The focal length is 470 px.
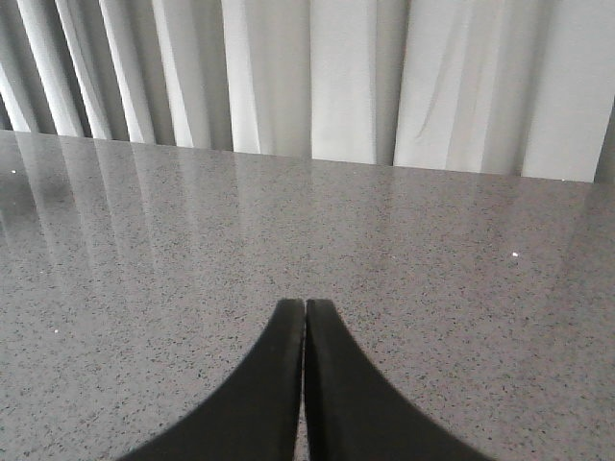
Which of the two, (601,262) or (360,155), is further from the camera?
(360,155)

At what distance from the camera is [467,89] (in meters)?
0.654

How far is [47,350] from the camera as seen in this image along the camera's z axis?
1.367 ft

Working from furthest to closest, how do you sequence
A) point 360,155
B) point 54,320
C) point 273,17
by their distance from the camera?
point 360,155
point 273,17
point 54,320

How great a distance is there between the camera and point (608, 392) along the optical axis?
1.207 feet

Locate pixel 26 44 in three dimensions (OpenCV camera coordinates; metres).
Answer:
(-0.463, -0.291, 0.795)

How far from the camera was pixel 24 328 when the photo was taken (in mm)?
439

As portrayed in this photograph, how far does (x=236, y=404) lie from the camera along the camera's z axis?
0.070 metres

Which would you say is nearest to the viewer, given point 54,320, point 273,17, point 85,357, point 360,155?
point 85,357

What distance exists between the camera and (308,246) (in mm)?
551

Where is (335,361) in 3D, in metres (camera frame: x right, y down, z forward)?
(0.006, 0.025, 0.084)

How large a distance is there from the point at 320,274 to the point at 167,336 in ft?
0.545

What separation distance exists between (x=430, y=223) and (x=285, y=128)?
0.307m

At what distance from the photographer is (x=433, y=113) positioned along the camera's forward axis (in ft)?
2.234

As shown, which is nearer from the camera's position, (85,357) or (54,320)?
(85,357)

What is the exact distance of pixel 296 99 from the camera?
74.9 centimetres

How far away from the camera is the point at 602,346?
1.344 ft

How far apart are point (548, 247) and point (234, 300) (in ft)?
1.168

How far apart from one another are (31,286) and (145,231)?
0.445 feet

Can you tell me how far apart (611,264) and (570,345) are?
0.504 ft

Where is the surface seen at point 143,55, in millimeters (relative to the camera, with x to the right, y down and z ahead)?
(-260, -266, 772)

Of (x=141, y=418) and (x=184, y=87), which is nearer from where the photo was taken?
(x=141, y=418)

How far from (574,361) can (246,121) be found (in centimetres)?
56.4
